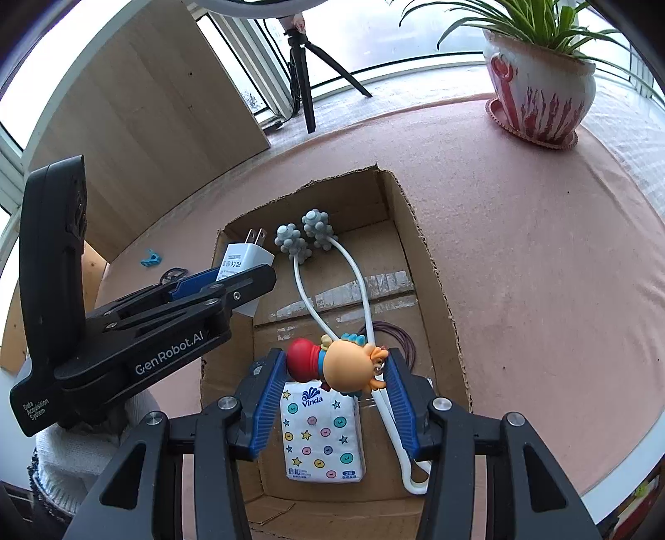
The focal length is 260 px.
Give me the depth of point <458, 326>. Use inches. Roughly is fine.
About 7 inches
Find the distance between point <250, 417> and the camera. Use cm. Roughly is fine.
About 7 centimeters
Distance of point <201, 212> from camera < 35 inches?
Yep
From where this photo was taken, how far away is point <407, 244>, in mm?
About 201 millimeters
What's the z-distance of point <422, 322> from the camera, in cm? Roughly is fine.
About 19 centimeters
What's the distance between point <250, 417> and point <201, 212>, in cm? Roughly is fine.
About 41 centimeters
